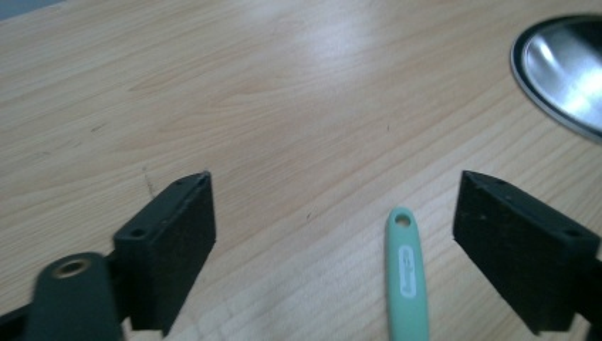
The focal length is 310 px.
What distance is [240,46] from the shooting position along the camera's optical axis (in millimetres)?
256

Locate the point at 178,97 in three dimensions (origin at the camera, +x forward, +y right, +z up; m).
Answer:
(0.230, -0.091, 0.054)

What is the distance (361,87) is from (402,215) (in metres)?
0.102

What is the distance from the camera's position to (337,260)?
15.6 cm

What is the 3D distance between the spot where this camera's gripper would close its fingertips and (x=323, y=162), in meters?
0.077

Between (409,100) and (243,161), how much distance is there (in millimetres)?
119

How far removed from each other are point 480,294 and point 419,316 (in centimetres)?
3.4

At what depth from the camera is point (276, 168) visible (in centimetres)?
18.9

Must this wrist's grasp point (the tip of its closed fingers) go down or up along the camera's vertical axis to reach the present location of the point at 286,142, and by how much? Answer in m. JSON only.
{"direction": "up", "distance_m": 0.024}

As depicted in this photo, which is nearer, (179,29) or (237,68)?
(237,68)

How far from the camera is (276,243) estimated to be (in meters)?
0.163

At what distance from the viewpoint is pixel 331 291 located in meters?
0.148

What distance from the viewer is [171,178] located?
0.628ft

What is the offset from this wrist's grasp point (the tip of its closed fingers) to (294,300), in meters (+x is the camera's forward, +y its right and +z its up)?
(0.035, -0.013, -0.056)

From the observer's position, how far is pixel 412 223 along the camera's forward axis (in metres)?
0.158

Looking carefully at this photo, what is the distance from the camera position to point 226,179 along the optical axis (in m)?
0.187

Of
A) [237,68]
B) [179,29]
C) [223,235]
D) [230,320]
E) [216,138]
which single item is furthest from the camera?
[179,29]

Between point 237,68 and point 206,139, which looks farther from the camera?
point 237,68

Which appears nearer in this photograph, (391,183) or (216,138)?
(391,183)

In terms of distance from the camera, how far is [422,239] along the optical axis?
0.158 meters

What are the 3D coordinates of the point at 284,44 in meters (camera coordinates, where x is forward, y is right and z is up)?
(0.252, -0.012, 0.103)

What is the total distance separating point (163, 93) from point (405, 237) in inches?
7.82

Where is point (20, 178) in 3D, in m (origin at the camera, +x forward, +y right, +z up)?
(0.201, -0.184, -0.006)

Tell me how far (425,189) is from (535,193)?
58 millimetres

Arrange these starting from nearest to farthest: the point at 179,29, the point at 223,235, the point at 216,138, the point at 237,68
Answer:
the point at 223,235, the point at 216,138, the point at 237,68, the point at 179,29

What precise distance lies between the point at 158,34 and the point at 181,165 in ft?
0.498

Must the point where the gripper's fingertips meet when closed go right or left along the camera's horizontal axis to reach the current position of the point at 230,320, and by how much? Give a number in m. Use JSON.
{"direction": "left", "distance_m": 0.043}
